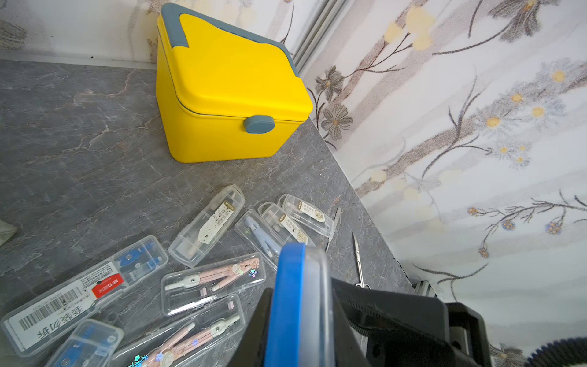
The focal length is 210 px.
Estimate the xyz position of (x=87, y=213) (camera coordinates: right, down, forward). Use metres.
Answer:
(-0.250, 0.036, 0.243)

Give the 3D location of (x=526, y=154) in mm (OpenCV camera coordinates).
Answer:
(440, -48, 395)

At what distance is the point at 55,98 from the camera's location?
27.1 cm

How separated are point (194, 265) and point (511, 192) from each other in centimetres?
60.6

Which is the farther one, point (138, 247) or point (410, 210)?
point (410, 210)

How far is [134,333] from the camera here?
225mm

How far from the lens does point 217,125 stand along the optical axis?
0.28 m

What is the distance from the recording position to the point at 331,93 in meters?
0.61

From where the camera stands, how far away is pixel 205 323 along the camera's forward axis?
266 mm

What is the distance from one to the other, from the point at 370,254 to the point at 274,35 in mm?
575

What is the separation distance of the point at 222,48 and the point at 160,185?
20.1cm

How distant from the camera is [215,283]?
288 mm

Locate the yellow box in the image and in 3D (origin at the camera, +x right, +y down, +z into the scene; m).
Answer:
(228, 105), at (-0.087, -0.089, 0.256)

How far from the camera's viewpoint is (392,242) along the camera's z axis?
62.4 centimetres

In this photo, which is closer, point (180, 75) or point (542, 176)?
point (180, 75)

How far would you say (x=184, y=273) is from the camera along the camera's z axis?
26.9cm

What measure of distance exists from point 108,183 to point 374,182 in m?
0.58

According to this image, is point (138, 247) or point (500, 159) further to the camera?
point (500, 159)
